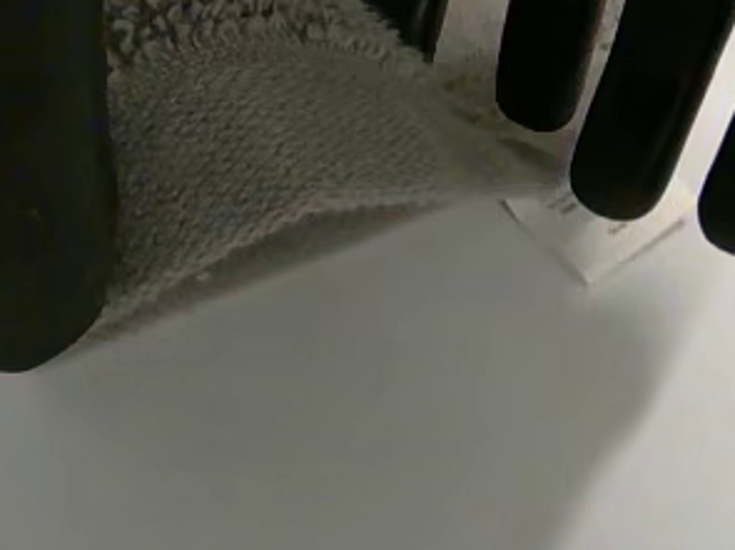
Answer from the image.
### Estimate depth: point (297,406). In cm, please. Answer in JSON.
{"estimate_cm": 14.3}

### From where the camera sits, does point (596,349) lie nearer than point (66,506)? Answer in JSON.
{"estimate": false}

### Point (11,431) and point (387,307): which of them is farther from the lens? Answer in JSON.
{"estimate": "point (387,307)"}

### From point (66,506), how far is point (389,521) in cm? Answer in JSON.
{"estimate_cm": 4.4}

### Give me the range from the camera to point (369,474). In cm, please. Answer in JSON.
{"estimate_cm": 14.1}

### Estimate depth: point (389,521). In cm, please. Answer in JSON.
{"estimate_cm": 13.8}

